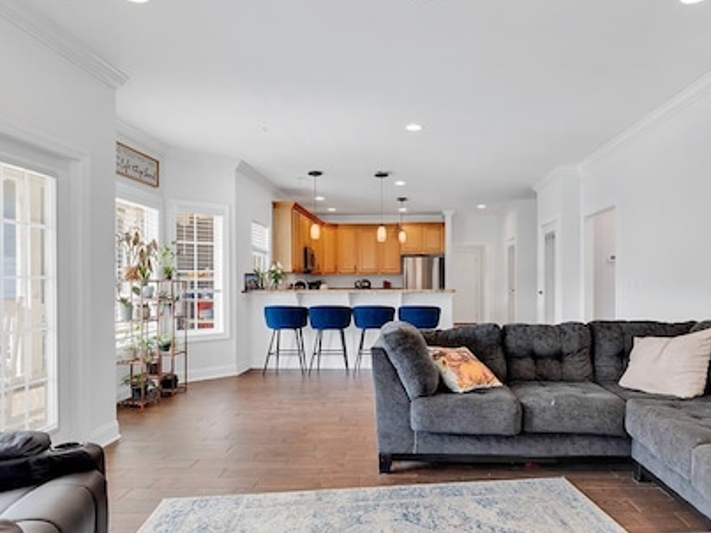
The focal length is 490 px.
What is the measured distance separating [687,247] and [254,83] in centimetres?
363

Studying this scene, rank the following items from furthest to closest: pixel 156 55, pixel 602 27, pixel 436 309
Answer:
1. pixel 436 309
2. pixel 156 55
3. pixel 602 27

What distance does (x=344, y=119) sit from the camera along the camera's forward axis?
465 cm

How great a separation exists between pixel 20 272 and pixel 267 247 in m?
4.60

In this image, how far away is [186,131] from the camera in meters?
5.16

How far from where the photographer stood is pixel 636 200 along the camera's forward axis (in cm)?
455

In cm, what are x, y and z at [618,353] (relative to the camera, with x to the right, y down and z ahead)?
(189, 63, 332)

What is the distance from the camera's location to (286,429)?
151 inches

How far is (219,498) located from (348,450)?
3.16 feet

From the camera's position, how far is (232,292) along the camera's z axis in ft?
20.6

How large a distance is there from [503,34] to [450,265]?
686cm

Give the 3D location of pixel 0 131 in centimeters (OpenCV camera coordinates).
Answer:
(-187, -71, 287)

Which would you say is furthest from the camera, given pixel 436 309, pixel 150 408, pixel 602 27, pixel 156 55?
pixel 436 309

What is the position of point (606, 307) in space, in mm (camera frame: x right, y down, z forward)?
(3142, 523, 5813)

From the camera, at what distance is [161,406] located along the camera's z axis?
4698mm

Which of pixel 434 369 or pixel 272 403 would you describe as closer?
pixel 434 369

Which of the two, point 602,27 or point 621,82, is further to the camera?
point 621,82

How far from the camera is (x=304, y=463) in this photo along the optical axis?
3115 mm

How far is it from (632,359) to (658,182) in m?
1.88

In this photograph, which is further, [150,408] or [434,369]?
[150,408]

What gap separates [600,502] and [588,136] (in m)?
3.80

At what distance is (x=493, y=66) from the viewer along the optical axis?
11.2ft

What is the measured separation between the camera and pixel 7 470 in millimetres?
1790
